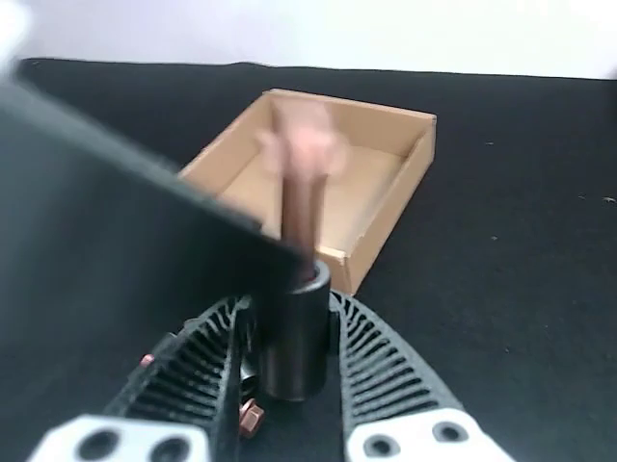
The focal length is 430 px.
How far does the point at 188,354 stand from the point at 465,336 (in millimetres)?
197

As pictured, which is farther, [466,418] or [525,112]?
[525,112]

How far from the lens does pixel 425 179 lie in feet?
1.147

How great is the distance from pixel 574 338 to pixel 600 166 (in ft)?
0.525

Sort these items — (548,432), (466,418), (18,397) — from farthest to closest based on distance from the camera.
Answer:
1. (18,397)
2. (548,432)
3. (466,418)

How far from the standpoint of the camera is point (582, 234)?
29.3cm

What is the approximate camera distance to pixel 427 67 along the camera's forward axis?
1.507 feet

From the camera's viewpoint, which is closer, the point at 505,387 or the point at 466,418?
the point at 466,418

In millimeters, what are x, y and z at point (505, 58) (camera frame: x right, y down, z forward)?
(183, -170, 427)

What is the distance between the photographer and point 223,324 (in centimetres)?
10.8

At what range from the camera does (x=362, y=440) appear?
7.5cm

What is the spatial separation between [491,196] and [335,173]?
0.407 ft

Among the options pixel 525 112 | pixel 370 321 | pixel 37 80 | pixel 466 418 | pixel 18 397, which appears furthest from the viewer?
pixel 37 80

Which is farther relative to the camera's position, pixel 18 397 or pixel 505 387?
pixel 18 397

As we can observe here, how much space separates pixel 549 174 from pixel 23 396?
392 millimetres

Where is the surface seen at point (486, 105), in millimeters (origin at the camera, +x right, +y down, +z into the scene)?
(157, -118, 409)

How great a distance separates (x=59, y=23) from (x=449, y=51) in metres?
0.506

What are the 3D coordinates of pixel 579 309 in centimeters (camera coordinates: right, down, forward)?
(15.3, 4.6, 25.6)

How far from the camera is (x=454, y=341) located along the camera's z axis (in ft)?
0.828

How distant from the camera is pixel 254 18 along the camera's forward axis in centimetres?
48.3

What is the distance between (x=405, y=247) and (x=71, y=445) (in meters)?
0.256

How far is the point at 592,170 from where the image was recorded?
332 millimetres

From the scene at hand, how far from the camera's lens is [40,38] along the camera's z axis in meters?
0.610
